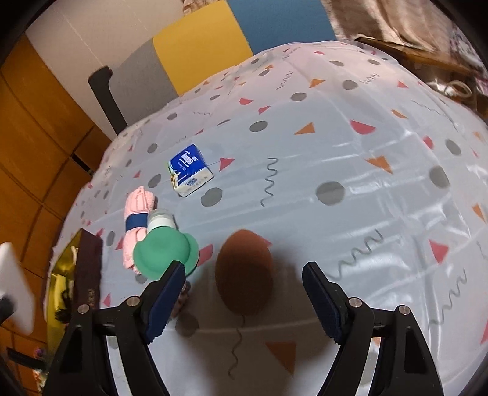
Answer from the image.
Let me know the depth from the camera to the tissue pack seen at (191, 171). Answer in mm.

approximately 233 mm

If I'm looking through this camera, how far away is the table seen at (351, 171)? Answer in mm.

approximately 174 mm

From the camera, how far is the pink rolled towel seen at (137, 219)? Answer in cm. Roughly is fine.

approximately 21 cm

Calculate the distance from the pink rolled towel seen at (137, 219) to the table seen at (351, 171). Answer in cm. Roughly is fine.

approximately 26 cm

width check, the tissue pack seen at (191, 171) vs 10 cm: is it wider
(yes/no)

no

